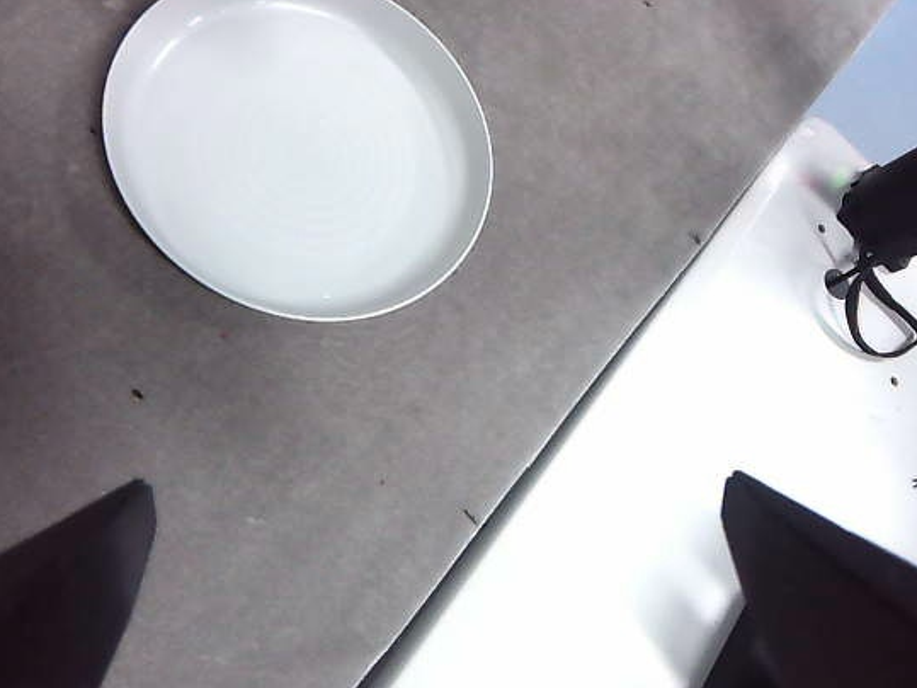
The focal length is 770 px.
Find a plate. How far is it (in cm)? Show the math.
Pixel: (298, 135)
Endpoints: (117, 51), (479, 233)
Span in pixels = √((479 − 117)² + (233 − 51)²) = 405 px
Actual span ≈ 18.9 cm
Depth = focal length × actual span / span in pixels = 770 × 18.9 / 405 = 35.9 cm
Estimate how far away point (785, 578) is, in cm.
10.2
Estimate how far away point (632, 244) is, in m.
0.45
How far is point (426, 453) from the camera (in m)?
0.37
